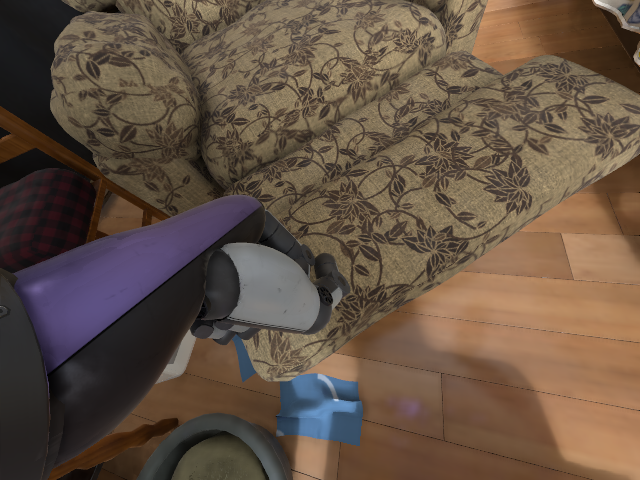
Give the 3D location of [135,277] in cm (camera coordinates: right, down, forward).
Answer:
(-6.7, 1.4, 8.2)

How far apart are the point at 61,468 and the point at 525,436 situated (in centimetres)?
94.4

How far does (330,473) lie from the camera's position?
1.826 feet

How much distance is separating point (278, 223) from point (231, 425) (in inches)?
21.44

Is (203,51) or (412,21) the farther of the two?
(203,51)

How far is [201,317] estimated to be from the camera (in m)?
0.114

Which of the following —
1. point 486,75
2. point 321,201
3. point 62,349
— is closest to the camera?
point 62,349

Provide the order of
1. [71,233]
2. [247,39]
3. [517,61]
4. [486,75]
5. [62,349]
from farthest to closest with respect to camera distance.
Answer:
[517,61], [71,233], [247,39], [486,75], [62,349]

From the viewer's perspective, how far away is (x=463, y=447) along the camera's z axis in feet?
1.715

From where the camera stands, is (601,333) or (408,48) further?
(601,333)

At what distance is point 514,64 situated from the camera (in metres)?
0.976

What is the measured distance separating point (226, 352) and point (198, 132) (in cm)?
64.9

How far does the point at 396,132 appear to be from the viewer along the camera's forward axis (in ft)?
1.411

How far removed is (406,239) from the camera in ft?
1.048

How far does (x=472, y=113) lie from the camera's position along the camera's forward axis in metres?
0.371

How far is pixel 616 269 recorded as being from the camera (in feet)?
1.959

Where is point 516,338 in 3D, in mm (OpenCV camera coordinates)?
(505, 253, 584)

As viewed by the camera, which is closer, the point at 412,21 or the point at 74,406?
the point at 74,406

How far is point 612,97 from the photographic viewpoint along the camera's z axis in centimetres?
34.0

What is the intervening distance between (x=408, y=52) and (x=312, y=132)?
9.83 inches

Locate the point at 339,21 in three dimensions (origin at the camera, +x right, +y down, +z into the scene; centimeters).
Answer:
(4.2, -47.4, 49.3)

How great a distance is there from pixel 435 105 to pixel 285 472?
33.15 inches

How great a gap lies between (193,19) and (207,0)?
6.4 centimetres
